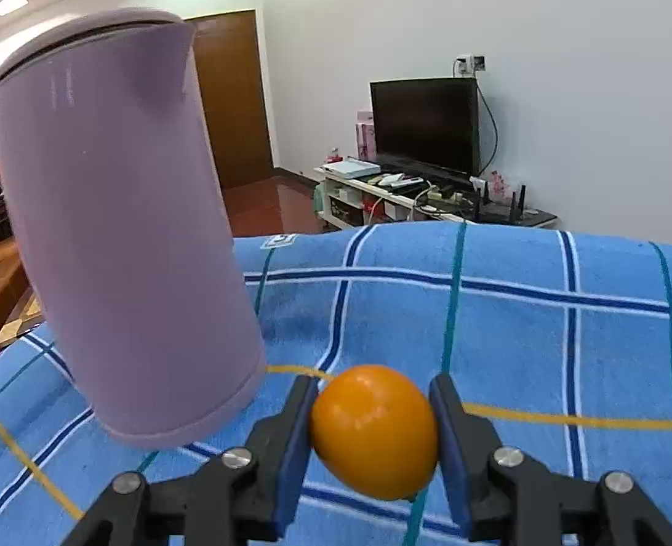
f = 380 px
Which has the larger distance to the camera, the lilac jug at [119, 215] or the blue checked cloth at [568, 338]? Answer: That's the blue checked cloth.
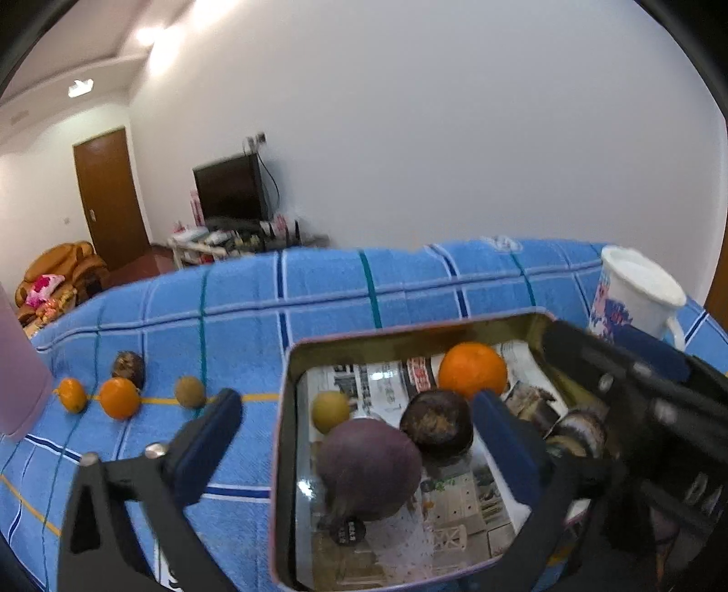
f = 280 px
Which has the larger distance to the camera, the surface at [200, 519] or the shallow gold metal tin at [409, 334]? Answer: That's the shallow gold metal tin at [409, 334].
